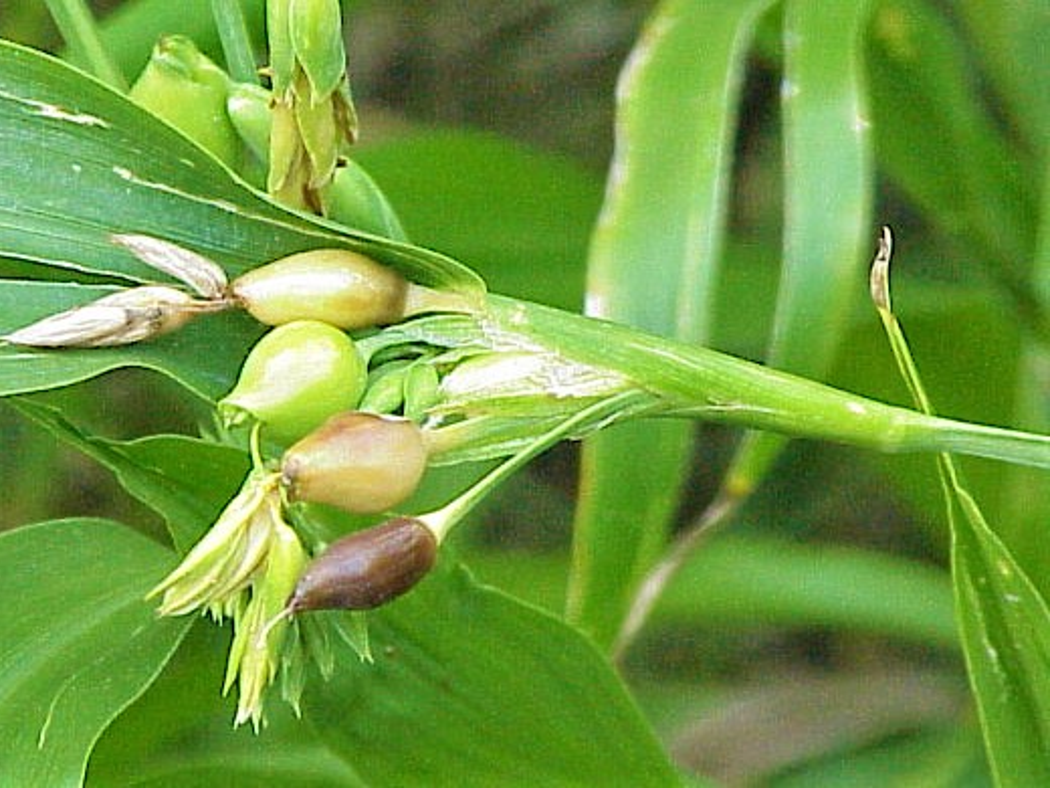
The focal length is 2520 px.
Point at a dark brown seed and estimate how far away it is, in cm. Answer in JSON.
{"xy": [366, 568], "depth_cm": 13.6}
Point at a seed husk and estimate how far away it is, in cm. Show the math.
Location: (112, 320)
Opposite edges: (1, 340), (200, 302)
Span in pixels = sqrt((200 - 1)**2 + (340 - 302)**2) = 203 px
Physical span ~ 1.2 cm
Distance from the camera = focal length * physical span / span in pixels = 2520 * 1.2 / 203 = 14.9 cm
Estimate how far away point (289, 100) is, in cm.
14.8
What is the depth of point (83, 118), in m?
0.15
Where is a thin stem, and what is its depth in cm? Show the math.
Location: (530, 453)
Opposite edges: (427, 524), (643, 392)
Span in pixels = sqrt((643 - 427)**2 + (524 - 392)**2) = 253 px
Physical span ~ 1.4 cm
Distance from the camera = focal length * physical span / span in pixels = 2520 * 1.4 / 253 = 13.9 cm
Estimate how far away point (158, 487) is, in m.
0.16
